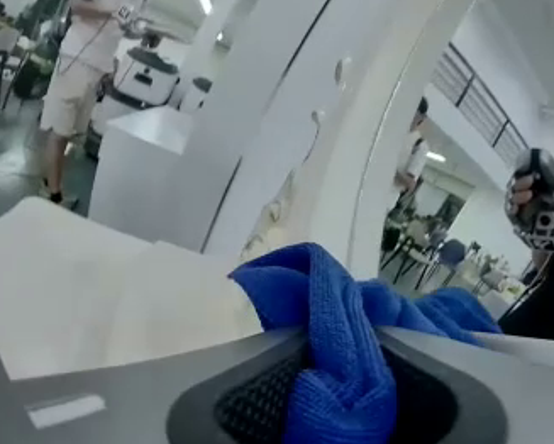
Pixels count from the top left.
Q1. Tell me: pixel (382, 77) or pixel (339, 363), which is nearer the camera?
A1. Pixel (339, 363).

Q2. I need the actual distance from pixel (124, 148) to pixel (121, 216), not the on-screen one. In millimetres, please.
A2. Around 310 mm, point to point.

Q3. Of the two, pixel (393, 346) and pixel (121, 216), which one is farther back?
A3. Pixel (121, 216) lies farther out.

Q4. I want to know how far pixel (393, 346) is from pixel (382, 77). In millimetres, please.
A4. 209 mm

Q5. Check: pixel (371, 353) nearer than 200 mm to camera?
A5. Yes

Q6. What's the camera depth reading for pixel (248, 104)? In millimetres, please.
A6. The camera is 1060 mm from pixel (248, 104).

